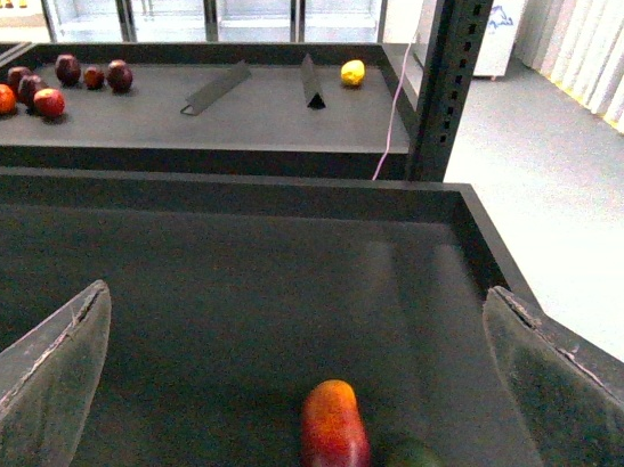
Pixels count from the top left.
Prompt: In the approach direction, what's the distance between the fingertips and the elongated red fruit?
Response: 19.4 cm.

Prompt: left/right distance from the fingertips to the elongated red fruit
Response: 6.4 cm right.

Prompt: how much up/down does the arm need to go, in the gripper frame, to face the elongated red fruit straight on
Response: 35.1 cm down.

